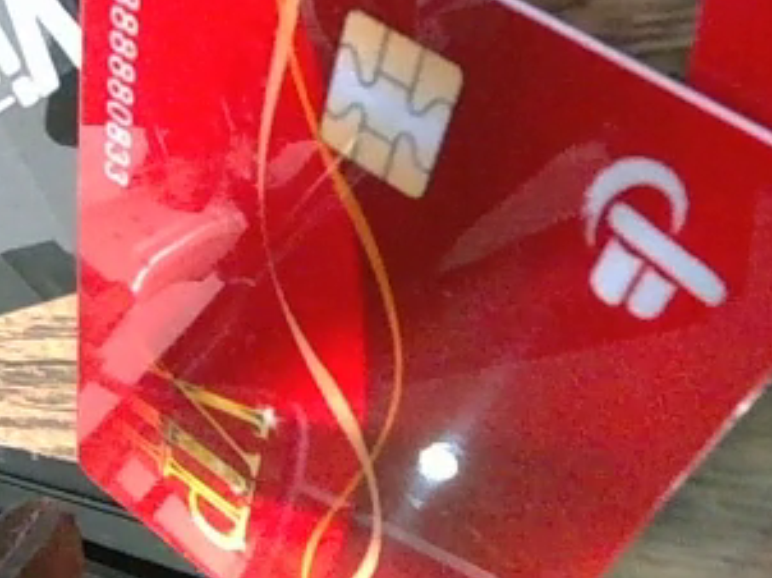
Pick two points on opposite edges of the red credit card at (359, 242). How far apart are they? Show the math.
Actual span ≈ 5.4 cm
Edges: (85, 22), (670, 491)
Span in pixels = sqrt((670 - 85)^2 + (491 - 22)^2) = 750 px
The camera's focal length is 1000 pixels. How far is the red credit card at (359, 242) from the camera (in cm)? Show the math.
Depth = focal length * actual span / span in pixels = 1000 * 5.4 / 750 = 7.2 cm
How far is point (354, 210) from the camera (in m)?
0.071
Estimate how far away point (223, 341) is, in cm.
8.9
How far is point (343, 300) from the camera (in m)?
0.076
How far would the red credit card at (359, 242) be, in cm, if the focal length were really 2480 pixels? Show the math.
Depth = focal length * actual span / span in pixels = 2480 * 5.4 / 750 = 17.9 cm
